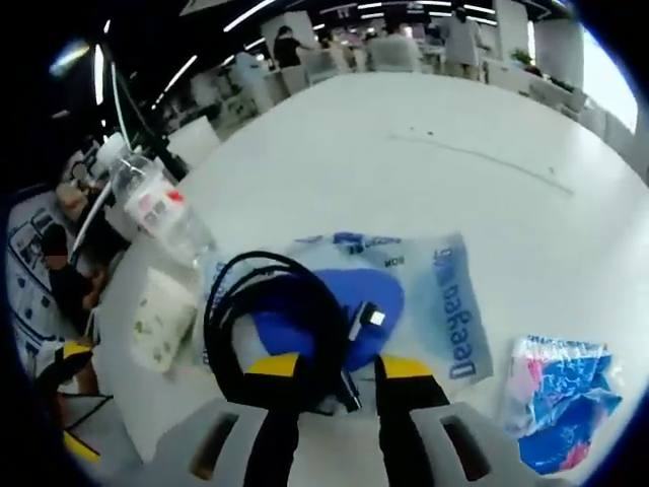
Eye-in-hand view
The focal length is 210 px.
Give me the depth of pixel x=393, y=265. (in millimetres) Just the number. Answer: 147
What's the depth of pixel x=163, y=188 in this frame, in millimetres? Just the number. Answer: 147
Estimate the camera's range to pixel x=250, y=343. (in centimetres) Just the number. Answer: 14.1
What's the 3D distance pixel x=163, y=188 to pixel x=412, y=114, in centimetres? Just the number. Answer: 39.0
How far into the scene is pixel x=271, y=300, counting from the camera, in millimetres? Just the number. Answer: 149
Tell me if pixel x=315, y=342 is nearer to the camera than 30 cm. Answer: Yes
